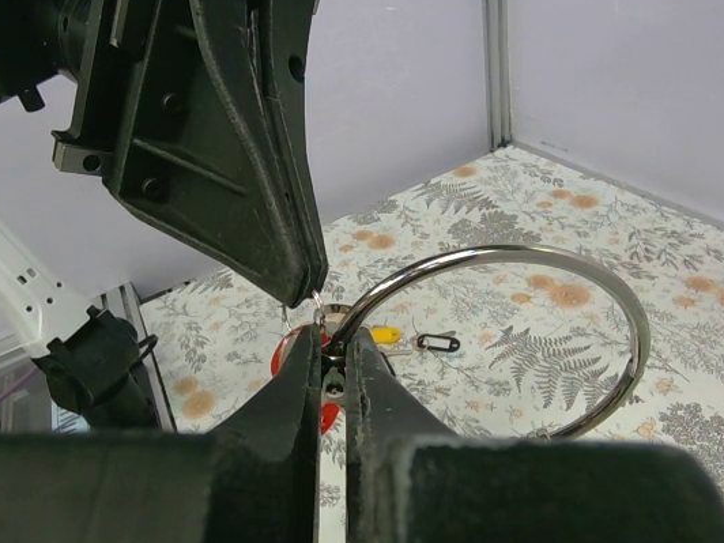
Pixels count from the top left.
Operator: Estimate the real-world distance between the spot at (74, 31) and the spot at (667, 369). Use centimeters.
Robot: 55.7 centimeters
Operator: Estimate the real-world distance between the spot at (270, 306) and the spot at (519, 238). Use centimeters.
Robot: 35.5 centimeters
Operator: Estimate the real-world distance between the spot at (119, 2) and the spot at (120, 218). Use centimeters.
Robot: 68.0 centimeters
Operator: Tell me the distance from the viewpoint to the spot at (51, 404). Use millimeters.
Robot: 659 millimeters
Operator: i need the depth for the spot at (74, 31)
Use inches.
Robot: 8.0 inches
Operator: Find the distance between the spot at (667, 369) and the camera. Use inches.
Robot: 20.8 inches
